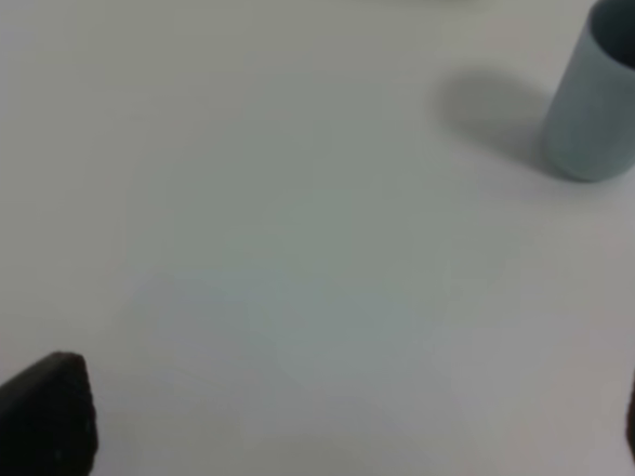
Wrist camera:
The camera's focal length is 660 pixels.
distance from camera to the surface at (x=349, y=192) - 370 millimeters
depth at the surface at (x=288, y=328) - 318 millimeters
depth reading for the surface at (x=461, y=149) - 390 millimeters
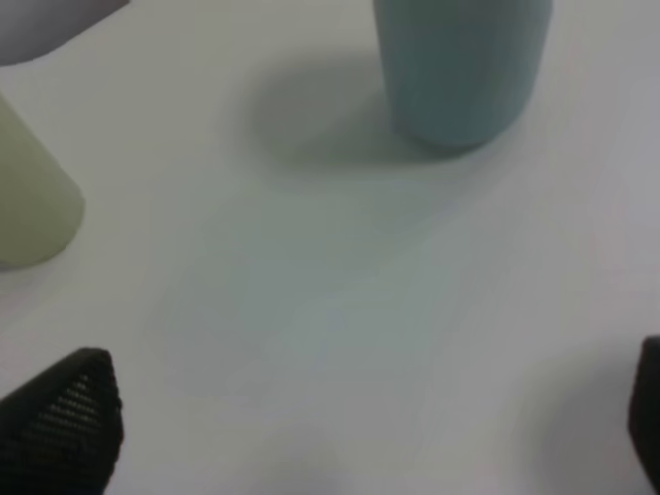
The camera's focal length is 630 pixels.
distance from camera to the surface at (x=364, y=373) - 183 millimeters
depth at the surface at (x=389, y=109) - 232 millimeters
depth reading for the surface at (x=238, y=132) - 235 millimeters
